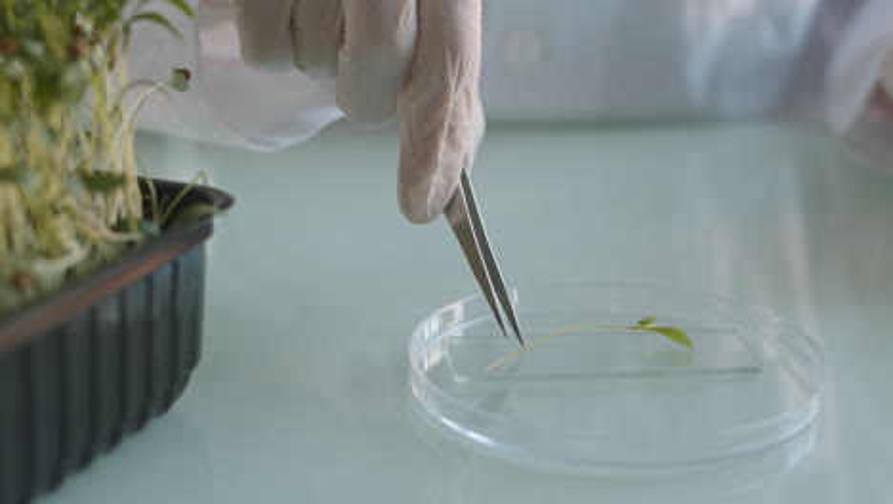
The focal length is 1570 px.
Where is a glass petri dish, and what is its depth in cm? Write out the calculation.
Pixel: (619, 380)
Opposite edges: (413, 373), (821, 384)
Span in the image = √((821 − 413)² + (384 − 373)²) = 408 px
Real span ≈ 9.8 cm
Distance from the camera = focal length × real span ÷ span in the image = 1570 × 9.8 ÷ 408 = 37.7 cm
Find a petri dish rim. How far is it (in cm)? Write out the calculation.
Pixel: (752, 314)
Opposite edges: (413, 367), (821, 375)
Span in the image = √((821 − 413)² + (375 − 367)²) = 408 px
Real span ≈ 10.0 cm
Distance from the camera = focal length × real span ÷ span in the image = 1570 × 10.0 ÷ 408 = 38.5 cm
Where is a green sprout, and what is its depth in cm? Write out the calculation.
Pixel: (640, 325)
Opposite edges: (487, 367), (684, 331)
Span in the image = √((684 − 487)² + (367 − 331)²) = 200 px
Real span ≈ 4.9 cm
Distance from the camera = focal length × real span ÷ span in the image = 1570 × 4.9 ÷ 200 = 38.5 cm
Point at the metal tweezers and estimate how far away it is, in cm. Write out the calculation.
Pixel: (481, 252)
Opposite edges: (462, 168), (521, 344)
Span in the image = √((521 − 462)² + (344 − 168)²) = 186 px
Real span ≈ 4.5 cm
Distance from the camera = focal length × real span ÷ span in the image = 1570 × 4.5 ÷ 186 = 38.0 cm
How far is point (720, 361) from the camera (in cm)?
38.9
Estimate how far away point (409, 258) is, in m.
0.45
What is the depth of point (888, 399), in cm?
37.3
